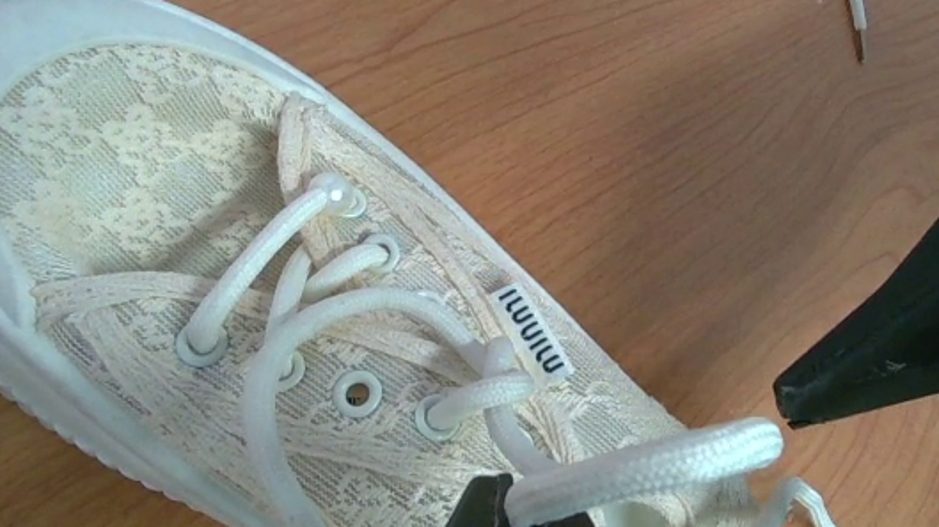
<question>From the camera's view, which side of the small pale tag at pixel [542, 352] faces away from the shoe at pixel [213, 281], left or right, so a sideways reach there won't hit the shoe?</question>
<answer>right</answer>
<question>From the camera's view, the space between the small pale tag at pixel [542, 352] and the shoe lies on which side of the small pale tag at pixel [542, 352], left or right?</question>
<answer>left</answer>
